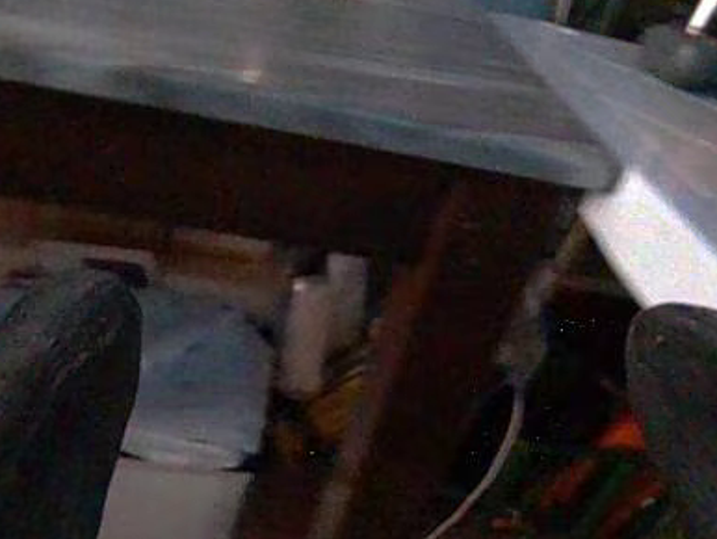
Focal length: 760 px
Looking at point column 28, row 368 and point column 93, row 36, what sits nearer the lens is point column 28, row 368.
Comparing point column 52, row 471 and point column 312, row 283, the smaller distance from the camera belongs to point column 52, row 471.
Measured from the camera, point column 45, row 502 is 6.9 centimetres away.
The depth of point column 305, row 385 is 94.2 centimetres.
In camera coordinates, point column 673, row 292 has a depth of 31.8 centimetres.
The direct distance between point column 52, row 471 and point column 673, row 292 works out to 29.5 centimetres.
